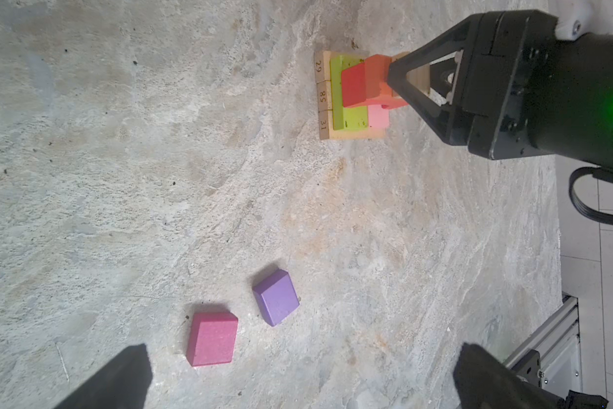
(1) Project the fingertip-to-magenta cube located at (x=213, y=334) vector onto the approach axis: how long is it?
A: 0.9 in B: 4.0 in C: 8.6 in D: 1.9 in
Solution: B
(2) From the camera, how far is the purple cube located at (x=275, y=294)?
A: 10.5 in B: 43.2 in C: 21.3 in
Solution: A
(3) Measure the sideways offset of the magenta cube located at (x=213, y=334) from the jaws.
A: 2.4 in to the right B: 2.4 in to the left
Solution: B
(4) In which direction and by how much should the end effector translate sideways to align with the purple cube located at (x=275, y=294)? In inches, please.
Solution: 0.8 in to the left
